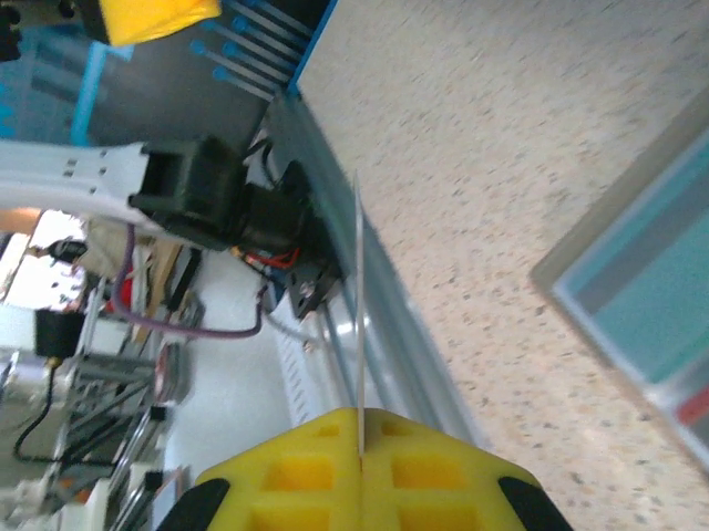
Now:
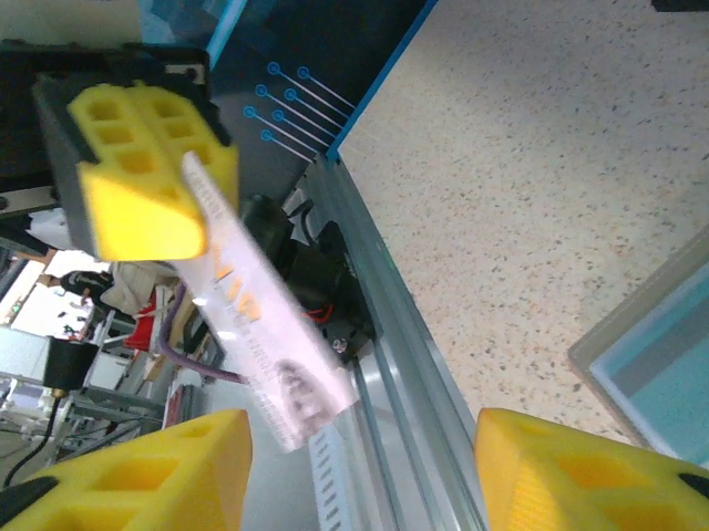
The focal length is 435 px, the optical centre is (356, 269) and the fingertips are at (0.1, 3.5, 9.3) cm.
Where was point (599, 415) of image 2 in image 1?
[563, 337]
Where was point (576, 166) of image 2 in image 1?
[538, 68]
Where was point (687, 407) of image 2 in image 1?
[648, 324]
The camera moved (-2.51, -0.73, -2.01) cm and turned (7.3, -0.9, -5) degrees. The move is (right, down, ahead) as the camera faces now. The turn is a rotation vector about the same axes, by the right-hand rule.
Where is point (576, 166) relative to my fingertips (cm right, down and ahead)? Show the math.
In image 1: (538, 68)
Lens distortion: small
With the camera's turn undone = (538, 68) rotated by (-7.3, 0.9, 5) degrees = (551, 147)
Disparity in x = 551 - 576 = -25 px
Pixels from centre = 551 - 356 = 195 px
Depth = (focal length × move right - pixels from centre × move ahead) / disparity = (435 × (-2.51) - 195 × (-2.01)) / (-25) = (-1091.85 - (-391.95)) / (-25) = -699.9 / (-25) = 28.0 cm
Right of the camera ≈ 14.4 cm
Down from the camera ≈ -6.7 cm
Offset = (right, down, depth) - fingertips = (14.4, -6.7, 28.0) - (0.1, 3.5, 9.3) = (14.3, -10.2, 18.7) cm
Would the fingertips close on that exact spot? no
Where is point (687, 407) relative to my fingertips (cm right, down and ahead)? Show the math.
In image 1: (648, 324)
Lens distortion: small
With the camera's turn undone = (648, 324) rotated by (-7.3, 0.9, 5) degrees = (658, 409)
Disparity in x = 658 - 687 = -29 px
Pixels from centre = 658 - 356 = 302 px
Depth = (focal length × move right - pixels from centre × move ahead) / disparity = (435 × (-2.51) - 302 × (-2.01)) / (-29) = (-1091.85 - (-607.02)) / (-29) = -484.83 / (-29) = 16.7 cm
Right of the camera ≈ 12.9 cm
Down from the camera ≈ 5.4 cm
Offset = (right, down, depth) - fingertips = (12.9, 5.4, 16.7) - (0.1, 3.5, 9.3) = (12.8, 1.9, 7.4) cm
Would the fingertips close on that exact spot? no
